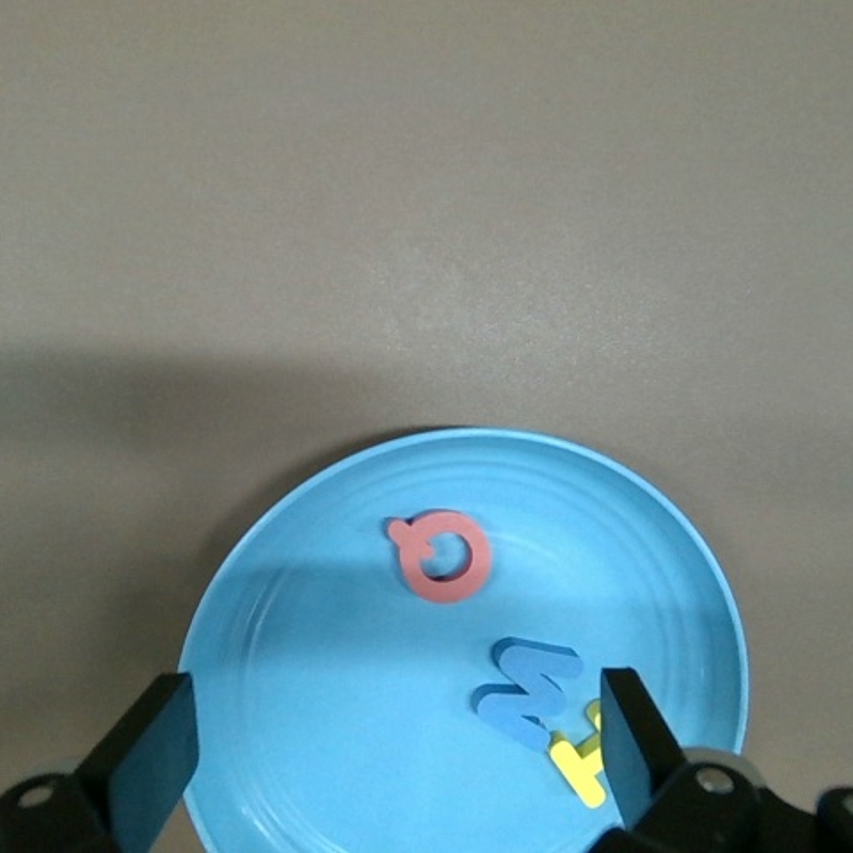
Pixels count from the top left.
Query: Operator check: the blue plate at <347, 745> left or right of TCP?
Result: Left for the blue plate at <347, 745>.
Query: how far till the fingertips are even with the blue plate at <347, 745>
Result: Around 3 in to go.
